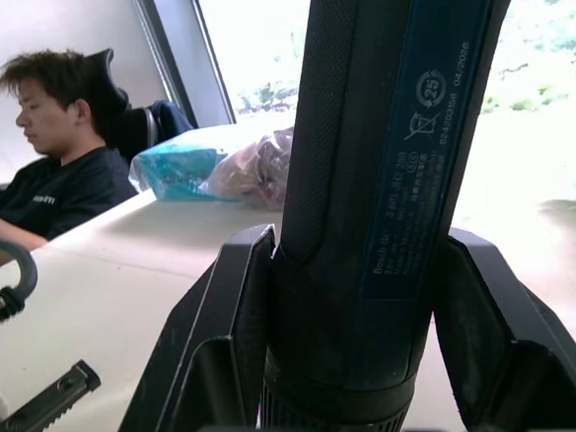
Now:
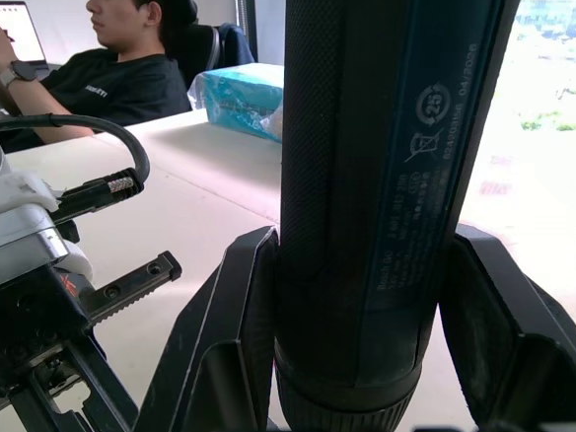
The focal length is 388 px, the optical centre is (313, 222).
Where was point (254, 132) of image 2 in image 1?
[201, 198]
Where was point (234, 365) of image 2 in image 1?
on the gripper
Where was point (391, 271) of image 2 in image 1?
on the gripper
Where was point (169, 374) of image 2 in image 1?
on the gripper
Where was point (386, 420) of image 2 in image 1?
on the gripper
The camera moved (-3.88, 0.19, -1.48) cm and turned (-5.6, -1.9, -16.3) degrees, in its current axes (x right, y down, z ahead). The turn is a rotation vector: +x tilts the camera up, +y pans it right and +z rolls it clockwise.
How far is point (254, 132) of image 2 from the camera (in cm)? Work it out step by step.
Match in image 1: (201, 198)
Lens distortion: small
Without the rotation = (201, 198) rotated by (5.6, 1.9, 16.3) degrees = (230, 131)
Shift in x = 230 − 254 = -24 px
Pixels from centre = 230 − 313 = -83 px
Depth = (focal length × move right − pixels from centre × move ahead) / shift = (388 × (-3.88) − (-83) × (-1.48)) / (-24) = (-1505.44 − 122.84) / (-24) = -1628.28 / (-24) = 67.8 cm
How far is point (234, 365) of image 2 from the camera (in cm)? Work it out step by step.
Match in image 1: it moves with the camera, so can't triangulate
Estimated depth ≈ 6.1 cm
